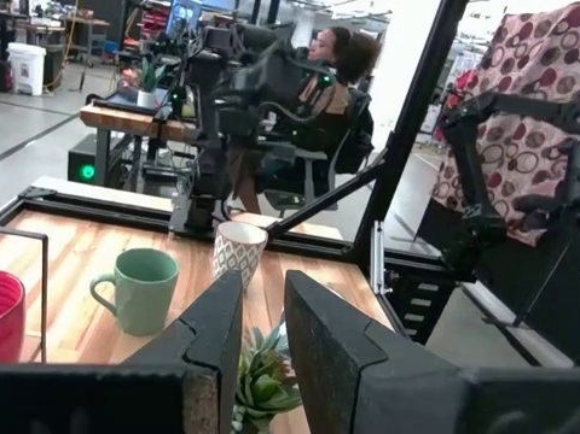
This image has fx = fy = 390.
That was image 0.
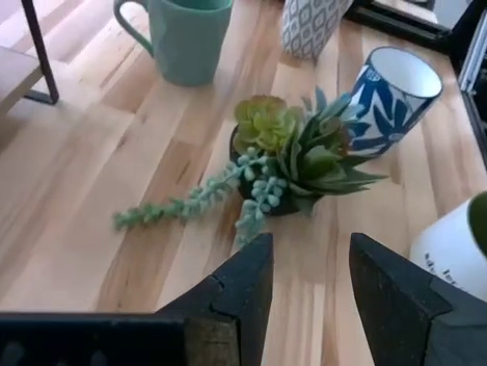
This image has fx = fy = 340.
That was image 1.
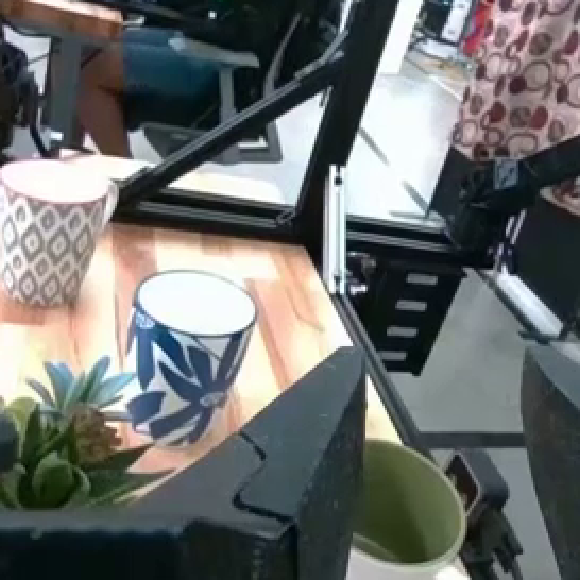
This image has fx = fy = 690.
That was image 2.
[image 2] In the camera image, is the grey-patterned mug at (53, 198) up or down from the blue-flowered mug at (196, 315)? up
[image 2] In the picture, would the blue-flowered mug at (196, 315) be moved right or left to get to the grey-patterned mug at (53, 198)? left
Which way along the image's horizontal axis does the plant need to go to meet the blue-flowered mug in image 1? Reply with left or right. right
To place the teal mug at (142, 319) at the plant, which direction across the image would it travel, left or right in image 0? right
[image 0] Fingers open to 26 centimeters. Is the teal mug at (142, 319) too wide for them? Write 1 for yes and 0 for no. 0
